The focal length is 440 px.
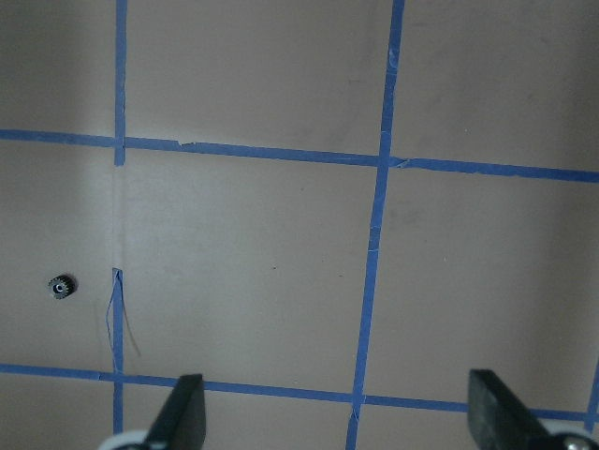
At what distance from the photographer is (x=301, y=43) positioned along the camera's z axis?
0.386m

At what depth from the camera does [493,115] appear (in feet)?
1.283

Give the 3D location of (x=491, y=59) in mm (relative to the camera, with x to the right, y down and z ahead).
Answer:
(168, -146, 383)

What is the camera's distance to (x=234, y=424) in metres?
0.455

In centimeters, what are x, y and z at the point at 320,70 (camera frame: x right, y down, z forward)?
(1.7, -13.8, 38.9)

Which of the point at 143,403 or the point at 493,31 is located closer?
the point at 493,31

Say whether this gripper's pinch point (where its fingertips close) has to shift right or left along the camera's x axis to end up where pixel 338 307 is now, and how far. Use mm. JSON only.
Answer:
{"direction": "right", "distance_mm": 25}

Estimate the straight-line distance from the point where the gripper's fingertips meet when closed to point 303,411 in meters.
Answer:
0.320

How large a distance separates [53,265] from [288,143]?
26.2cm

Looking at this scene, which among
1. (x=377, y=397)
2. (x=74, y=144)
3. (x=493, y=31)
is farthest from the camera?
(x=377, y=397)

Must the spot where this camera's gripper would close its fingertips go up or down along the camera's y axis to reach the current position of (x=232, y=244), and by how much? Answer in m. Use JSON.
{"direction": "up", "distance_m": 0.039}

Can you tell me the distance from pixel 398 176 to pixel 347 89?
9.2cm

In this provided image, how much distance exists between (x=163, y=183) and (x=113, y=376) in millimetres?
210

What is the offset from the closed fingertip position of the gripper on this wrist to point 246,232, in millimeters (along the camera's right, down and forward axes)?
(-64, -50, 258)

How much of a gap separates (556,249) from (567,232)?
1.9 centimetres

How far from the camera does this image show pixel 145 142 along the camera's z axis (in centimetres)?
40.6

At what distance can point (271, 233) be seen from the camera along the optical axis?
0.418 m

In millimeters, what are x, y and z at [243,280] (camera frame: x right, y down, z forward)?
(-57, 55, 427)

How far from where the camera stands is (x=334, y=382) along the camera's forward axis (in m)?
0.443

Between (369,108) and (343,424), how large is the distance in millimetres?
318

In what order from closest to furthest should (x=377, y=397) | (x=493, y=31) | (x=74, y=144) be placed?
(x=493, y=31)
(x=74, y=144)
(x=377, y=397)

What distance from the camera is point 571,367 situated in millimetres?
432

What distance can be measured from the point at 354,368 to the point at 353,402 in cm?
3.8

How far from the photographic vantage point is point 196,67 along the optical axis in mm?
392

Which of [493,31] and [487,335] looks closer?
[493,31]

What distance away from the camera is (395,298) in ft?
1.395

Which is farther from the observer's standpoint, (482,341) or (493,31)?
(482,341)
